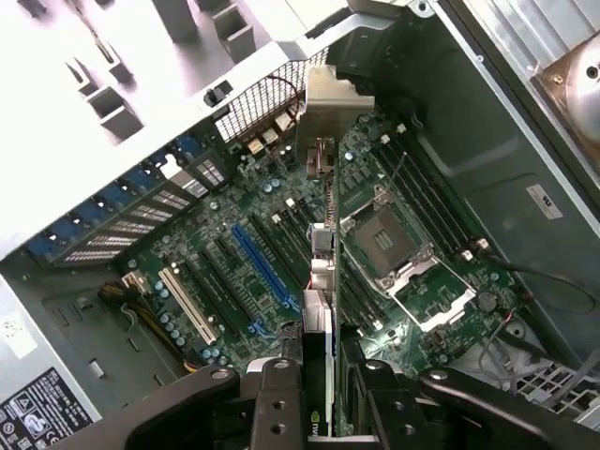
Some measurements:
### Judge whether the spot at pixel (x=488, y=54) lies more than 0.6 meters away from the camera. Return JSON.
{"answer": false}

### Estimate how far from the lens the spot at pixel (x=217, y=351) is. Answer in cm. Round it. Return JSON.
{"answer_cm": 36}

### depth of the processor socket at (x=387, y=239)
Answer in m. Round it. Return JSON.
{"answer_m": 0.38}

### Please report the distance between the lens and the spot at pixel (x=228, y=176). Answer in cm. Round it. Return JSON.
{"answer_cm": 37}

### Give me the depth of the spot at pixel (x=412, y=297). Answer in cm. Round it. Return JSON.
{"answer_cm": 38}

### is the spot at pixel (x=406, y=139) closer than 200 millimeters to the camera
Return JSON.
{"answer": false}

